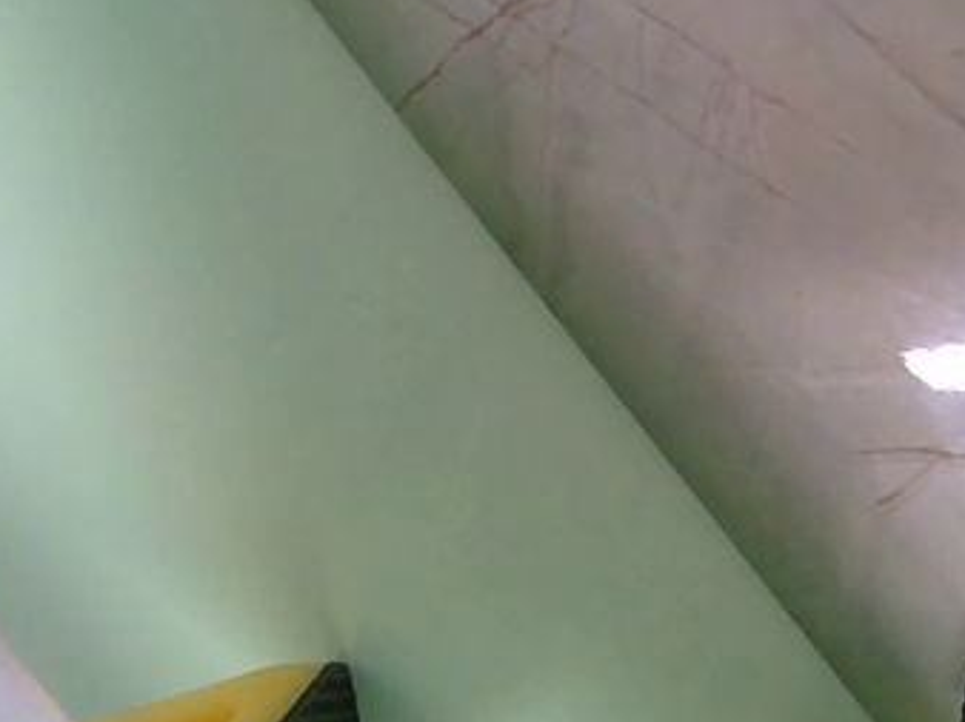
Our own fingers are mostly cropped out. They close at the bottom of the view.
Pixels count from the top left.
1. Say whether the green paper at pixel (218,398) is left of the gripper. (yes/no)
yes
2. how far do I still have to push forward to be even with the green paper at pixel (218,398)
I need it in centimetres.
Close to 1.9 cm.
